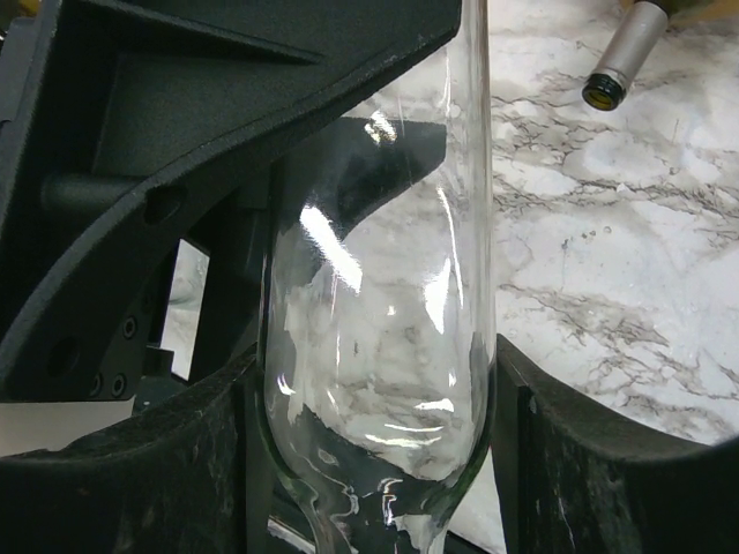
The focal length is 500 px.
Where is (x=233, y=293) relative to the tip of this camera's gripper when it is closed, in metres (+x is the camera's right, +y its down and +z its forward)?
(-0.050, -0.014, 0.019)

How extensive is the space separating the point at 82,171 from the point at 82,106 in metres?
0.013

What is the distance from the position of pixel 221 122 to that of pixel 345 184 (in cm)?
2.9

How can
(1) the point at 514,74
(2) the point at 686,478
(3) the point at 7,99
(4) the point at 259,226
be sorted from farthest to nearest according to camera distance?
(1) the point at 514,74, (4) the point at 259,226, (3) the point at 7,99, (2) the point at 686,478

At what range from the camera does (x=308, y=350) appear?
0.111 metres

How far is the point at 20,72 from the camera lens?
0.105m

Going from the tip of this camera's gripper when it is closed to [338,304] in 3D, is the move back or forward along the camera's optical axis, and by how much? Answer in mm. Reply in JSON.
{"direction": "back", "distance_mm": 39}

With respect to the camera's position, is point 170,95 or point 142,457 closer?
point 142,457

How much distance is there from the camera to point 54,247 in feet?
0.323

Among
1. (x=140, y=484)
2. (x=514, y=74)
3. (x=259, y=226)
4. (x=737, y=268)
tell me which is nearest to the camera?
(x=140, y=484)

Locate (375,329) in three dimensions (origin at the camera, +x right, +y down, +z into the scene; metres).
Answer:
(0.002, 0.011, 0.107)

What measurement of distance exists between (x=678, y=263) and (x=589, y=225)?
74mm

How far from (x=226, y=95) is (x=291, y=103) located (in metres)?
0.014

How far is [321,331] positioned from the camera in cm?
11.0

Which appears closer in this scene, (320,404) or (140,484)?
(140,484)

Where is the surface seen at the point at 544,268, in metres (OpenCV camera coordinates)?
(0.144, -0.007, 0.403)

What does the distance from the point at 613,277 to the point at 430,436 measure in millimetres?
339

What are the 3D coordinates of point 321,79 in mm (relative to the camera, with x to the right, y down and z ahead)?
(-10, -42, 107)

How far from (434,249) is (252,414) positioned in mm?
53

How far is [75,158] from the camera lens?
0.102 metres

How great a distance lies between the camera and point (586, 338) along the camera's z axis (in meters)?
0.388

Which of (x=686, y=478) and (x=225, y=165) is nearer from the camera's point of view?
(x=686, y=478)

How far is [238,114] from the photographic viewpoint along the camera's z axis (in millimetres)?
106

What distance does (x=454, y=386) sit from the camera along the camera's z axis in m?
0.107

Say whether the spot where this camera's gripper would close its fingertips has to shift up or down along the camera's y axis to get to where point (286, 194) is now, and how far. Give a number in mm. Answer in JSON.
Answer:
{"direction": "up", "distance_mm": 39}

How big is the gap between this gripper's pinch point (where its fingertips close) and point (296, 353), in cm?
4.3

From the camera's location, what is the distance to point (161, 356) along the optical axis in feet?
0.537
